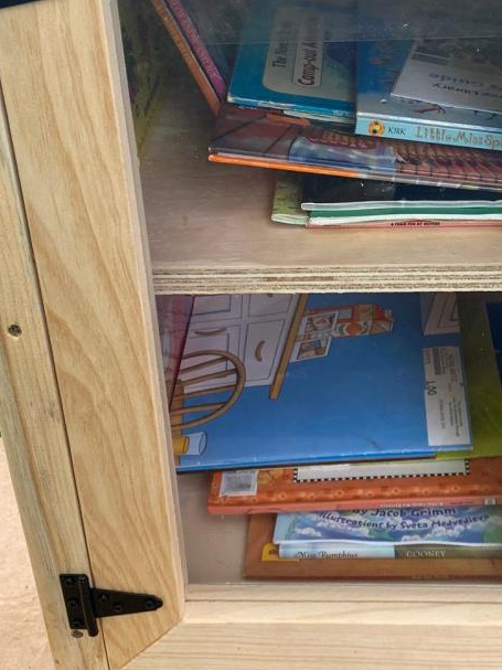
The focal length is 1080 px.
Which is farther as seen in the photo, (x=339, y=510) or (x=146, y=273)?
(x=339, y=510)

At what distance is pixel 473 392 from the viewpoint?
38.9 inches

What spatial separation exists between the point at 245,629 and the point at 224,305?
1.06 ft

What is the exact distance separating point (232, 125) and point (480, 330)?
35cm

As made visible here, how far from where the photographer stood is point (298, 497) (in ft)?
3.17

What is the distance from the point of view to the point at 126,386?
77cm

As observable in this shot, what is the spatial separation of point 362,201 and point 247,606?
358mm

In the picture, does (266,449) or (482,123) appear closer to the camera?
(482,123)

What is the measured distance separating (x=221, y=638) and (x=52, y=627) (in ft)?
0.47

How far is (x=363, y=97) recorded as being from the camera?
778 millimetres

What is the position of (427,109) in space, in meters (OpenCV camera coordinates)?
(0.13, -0.16, 0.77)

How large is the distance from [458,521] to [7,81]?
55cm

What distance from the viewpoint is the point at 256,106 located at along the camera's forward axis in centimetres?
80

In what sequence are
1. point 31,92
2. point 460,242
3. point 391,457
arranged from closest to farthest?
point 31,92 → point 460,242 → point 391,457

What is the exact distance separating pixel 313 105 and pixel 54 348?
26 cm

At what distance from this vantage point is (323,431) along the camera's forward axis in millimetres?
962

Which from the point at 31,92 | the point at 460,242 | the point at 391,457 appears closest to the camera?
the point at 31,92

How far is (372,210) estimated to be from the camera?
0.78m

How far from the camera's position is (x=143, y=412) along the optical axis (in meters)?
0.79

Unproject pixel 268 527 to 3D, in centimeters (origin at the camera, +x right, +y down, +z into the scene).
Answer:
(2, 17, 99)

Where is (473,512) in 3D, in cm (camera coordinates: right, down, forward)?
(20, 16, 96)

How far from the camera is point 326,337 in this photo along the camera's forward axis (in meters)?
1.05
